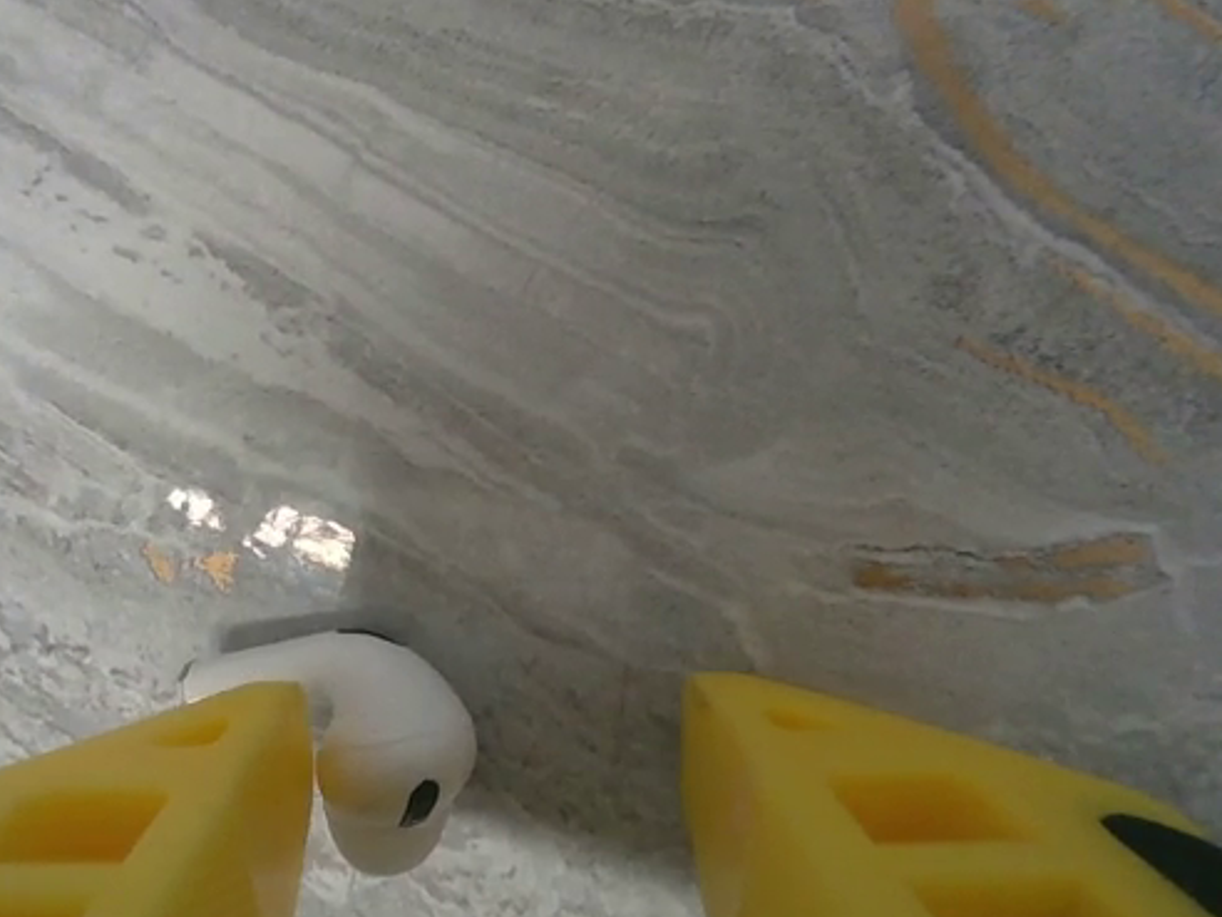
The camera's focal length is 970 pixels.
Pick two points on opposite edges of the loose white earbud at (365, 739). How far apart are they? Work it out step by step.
Real size ≈ 3.0 cm
Edges: (248, 622), (446, 821)
Size in the image = √((446 − 248)² + (821 − 622)²) = 281 px
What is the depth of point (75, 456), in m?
0.109
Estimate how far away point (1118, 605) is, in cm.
8.1
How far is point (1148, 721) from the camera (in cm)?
8.2
